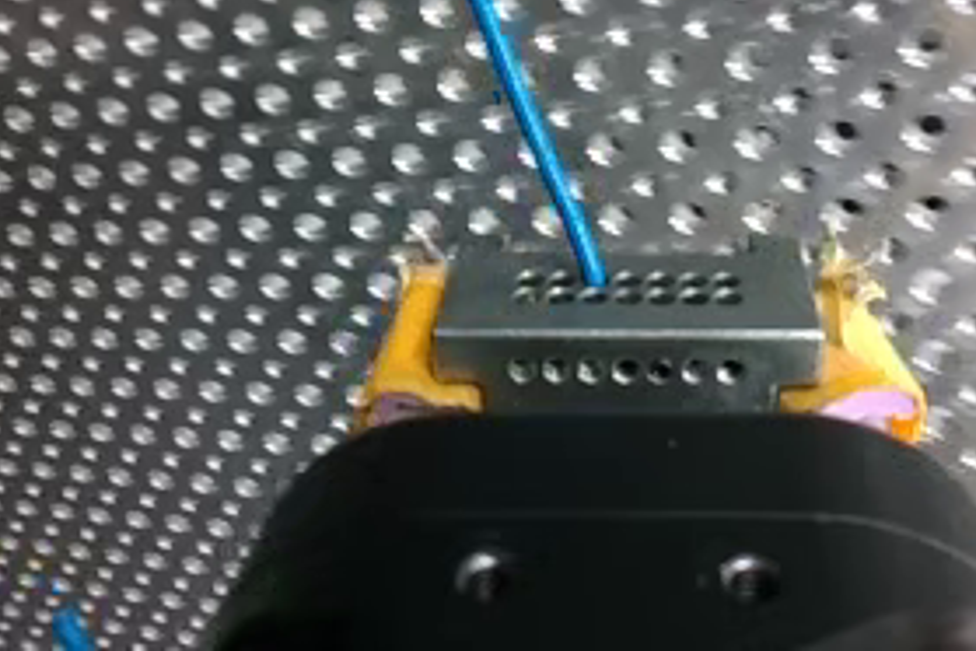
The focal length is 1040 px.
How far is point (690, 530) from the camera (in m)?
0.076
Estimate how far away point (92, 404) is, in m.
0.382
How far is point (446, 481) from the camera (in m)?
0.081
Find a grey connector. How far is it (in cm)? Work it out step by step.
Location: (627, 306)
Endpoints: (435, 323), (820, 323)
Size in the image = 820 - 435 = 385 px
Real size ≈ 4.4 cm
Distance = focal length · real size / size in the image = 1040 · 4.4 / 385 = 11.9 cm
